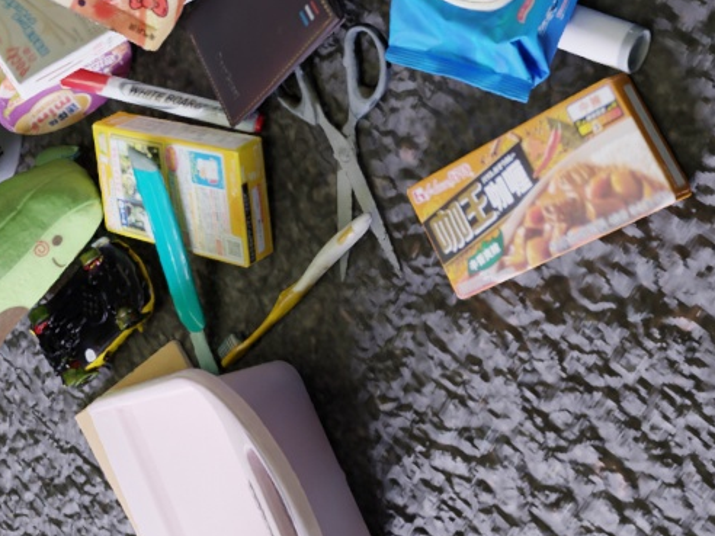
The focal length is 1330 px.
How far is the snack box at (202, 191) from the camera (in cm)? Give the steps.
Edge pixels: (97, 175), (270, 206)
True span parallel to the image plane ~ 12.5 cm
Span in the image = sqrt((270 - 97)**2 + (206 - 175)**2) = 176 px
Distance = focal length * true span / span in the image = 1330 * 12.5 / 176 = 94.5 cm
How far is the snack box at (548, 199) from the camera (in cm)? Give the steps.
Edge pixels: (431, 246), (659, 131)
True span parallel to the image plane ~ 14.6 cm
Span in the image = sqrt((659 - 431)**2 + (246 - 131)**2) = 255 px
Distance = focal length * true span / span in the image = 1330 * 14.6 / 255 = 76.1 cm
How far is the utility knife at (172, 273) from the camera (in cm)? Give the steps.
Edge pixels: (140, 152), (210, 371)
True span parallel to the image plane ~ 16.3 cm
Span in the image = sqrt((210 - 140)**2 + (371 - 152)**2) = 230 px
Distance = focal length * true span / span in the image = 1330 * 16.3 / 230 = 94.3 cm
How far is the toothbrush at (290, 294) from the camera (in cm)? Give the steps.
Edge pixels: (221, 363), (370, 214)
True span parallel to the image plane ~ 14.3 cm
Span in the image = sqrt((370 - 221)**2 + (363 - 214)**2) = 211 px
Distance = focal length * true span / span in the image = 1330 * 14.3 / 211 = 90.1 cm
